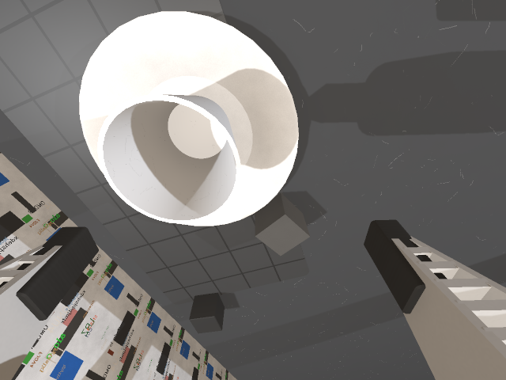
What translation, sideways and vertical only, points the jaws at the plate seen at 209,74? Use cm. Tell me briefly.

The offset is 2.8 centimeters left and 4.3 centimeters up.

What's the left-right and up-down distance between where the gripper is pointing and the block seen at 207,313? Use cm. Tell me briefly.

Shift it 5.6 centimeters left and 26.2 centimeters down.

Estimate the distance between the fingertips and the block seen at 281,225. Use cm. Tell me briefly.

The gap is 15.2 centimeters.

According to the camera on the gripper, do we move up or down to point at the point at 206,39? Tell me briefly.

Up.

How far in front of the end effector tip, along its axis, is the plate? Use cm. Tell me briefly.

About 15.1 centimeters, forward only.

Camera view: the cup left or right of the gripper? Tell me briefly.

Easy: left.

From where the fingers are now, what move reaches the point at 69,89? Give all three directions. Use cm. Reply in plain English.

15.4 centimeters left, 3.1 centimeters up and 15.7 centimeters forward from the fingertips.

